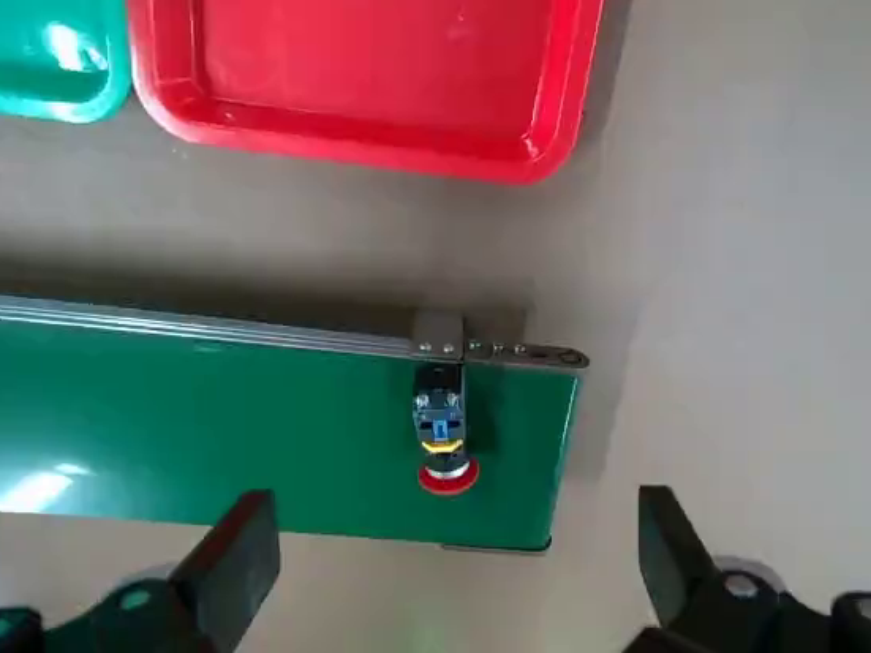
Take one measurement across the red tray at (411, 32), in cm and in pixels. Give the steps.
Real size: about 26.3 cm
Opposite edges: (131, 38), (593, 38)
Size in the image = 593 - 131 = 462 px
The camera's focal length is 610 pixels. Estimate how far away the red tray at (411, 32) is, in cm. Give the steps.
Depth = focal length * real size / size in the image = 610 * 26.3 / 462 = 34.7 cm
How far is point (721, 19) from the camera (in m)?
0.379
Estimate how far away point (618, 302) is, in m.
0.450
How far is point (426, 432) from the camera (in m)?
0.363
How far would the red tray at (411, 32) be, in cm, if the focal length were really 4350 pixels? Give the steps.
Depth = focal length * real size / size in the image = 4350 * 26.3 / 462 = 247.6 cm
